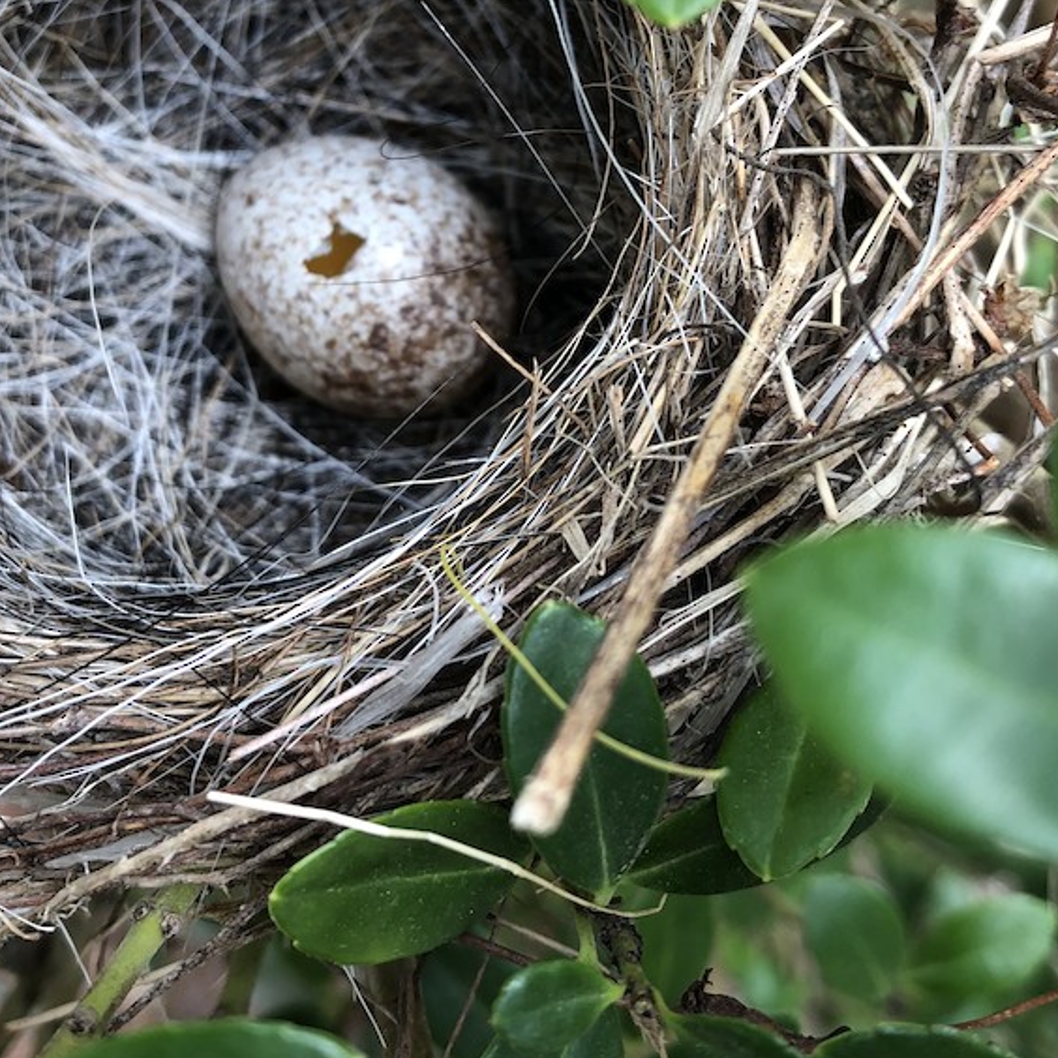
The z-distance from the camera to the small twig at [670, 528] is five inches.
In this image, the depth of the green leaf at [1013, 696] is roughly four inches.
